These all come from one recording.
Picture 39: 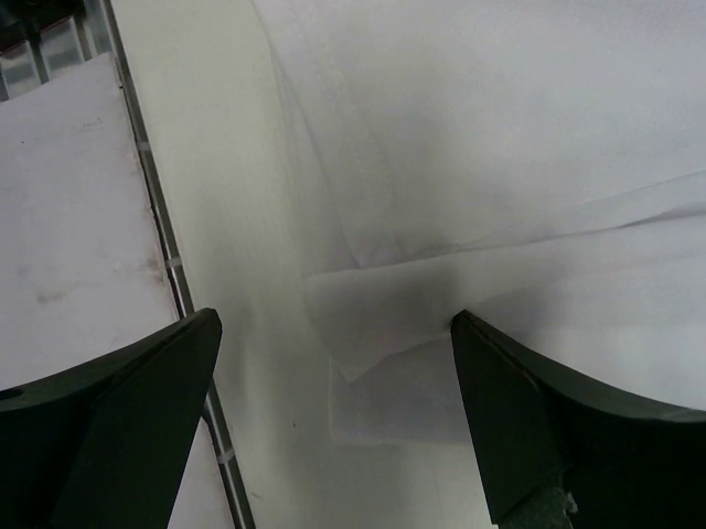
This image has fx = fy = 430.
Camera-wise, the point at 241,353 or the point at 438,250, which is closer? The point at 438,250
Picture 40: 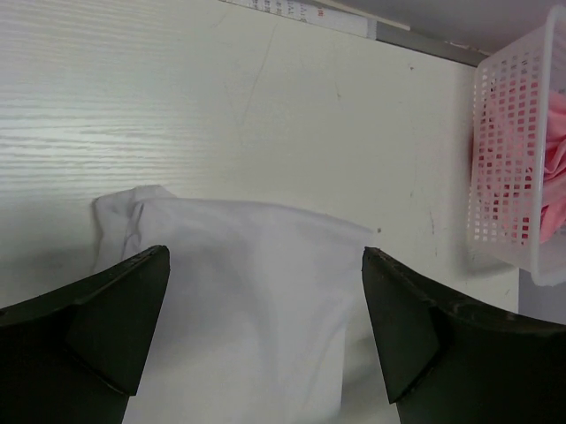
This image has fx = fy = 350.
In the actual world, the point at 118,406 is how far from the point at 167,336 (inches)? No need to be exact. 7 in
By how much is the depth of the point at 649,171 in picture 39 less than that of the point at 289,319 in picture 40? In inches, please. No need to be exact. 9 in
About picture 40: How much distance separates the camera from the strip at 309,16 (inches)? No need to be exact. 13 in
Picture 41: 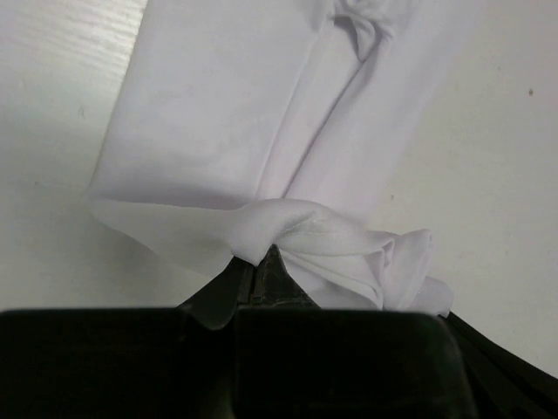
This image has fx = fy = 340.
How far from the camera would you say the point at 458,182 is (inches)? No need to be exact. 13 in
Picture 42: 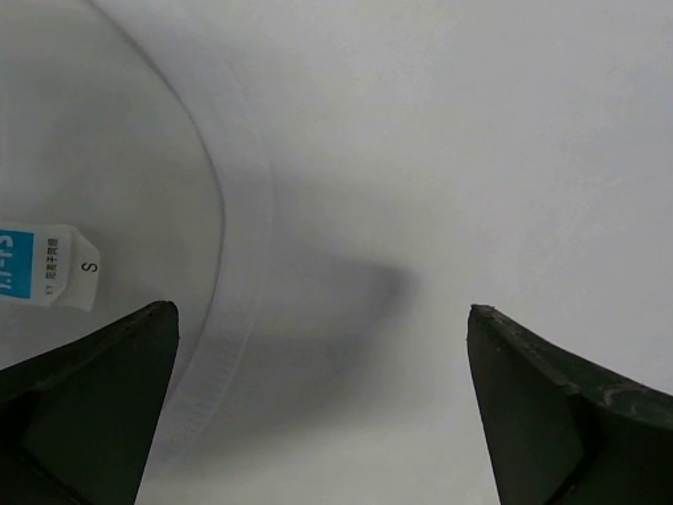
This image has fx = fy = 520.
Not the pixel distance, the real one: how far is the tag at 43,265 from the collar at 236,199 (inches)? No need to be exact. 2 in
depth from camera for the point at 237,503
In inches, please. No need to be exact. 8 in
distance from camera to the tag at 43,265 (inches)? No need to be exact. 6 in
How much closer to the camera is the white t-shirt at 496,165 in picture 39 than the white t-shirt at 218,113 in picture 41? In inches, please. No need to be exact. 4 in
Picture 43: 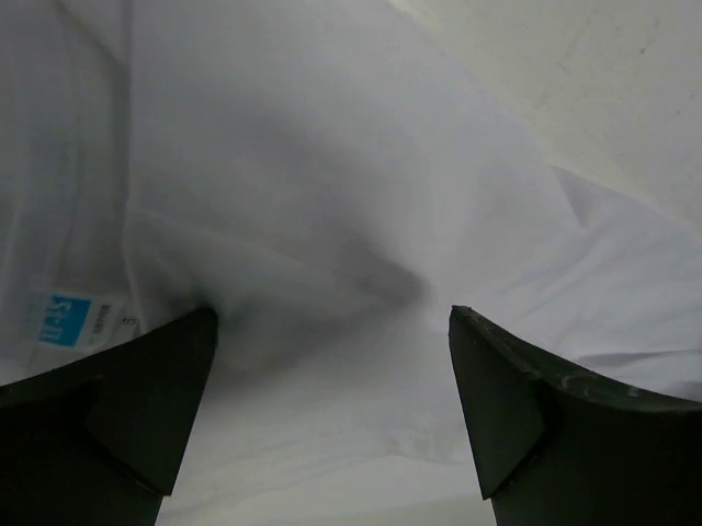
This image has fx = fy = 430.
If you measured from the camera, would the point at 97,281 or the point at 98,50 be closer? The point at 98,50
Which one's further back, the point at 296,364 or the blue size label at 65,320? The point at 296,364
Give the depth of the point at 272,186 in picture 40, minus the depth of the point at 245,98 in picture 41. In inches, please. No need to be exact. 3 in
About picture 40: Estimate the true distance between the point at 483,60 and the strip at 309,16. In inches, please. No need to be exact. 12 in
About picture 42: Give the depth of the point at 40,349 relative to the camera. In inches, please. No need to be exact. 6 in
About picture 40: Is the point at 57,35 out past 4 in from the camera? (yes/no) Yes
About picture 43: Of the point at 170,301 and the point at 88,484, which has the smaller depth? The point at 88,484
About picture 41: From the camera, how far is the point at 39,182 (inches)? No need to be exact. 8 in
